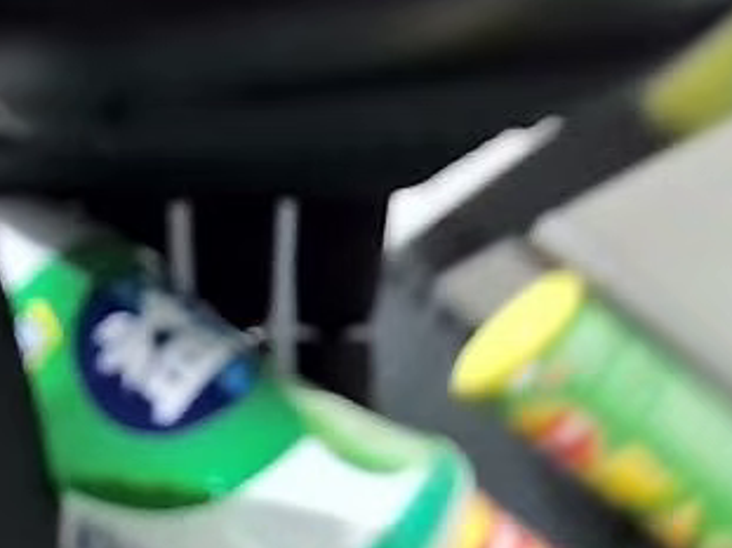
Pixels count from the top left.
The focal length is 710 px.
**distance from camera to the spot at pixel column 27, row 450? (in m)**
About 0.064 metres.

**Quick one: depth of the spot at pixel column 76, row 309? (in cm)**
Roughly 8.9 centimetres from the viewpoint.

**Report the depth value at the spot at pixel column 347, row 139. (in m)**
0.062 metres, roughly.

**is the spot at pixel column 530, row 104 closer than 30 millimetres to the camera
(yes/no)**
No.

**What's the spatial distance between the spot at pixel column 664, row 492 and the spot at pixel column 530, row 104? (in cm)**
~29.8 centimetres

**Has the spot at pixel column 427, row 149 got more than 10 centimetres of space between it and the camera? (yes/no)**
No.

